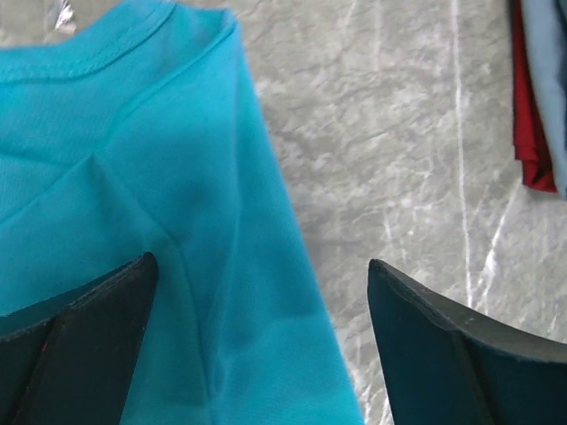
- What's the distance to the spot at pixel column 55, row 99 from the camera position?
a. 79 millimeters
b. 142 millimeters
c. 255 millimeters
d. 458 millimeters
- b
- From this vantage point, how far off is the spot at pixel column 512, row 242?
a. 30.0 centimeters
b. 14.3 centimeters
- a
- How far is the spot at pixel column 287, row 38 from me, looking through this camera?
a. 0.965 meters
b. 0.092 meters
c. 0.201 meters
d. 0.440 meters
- c
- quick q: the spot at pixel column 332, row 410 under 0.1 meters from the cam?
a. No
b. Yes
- a
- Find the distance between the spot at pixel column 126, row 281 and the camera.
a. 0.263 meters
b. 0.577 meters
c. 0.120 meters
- c
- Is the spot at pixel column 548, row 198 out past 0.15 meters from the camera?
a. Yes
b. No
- a
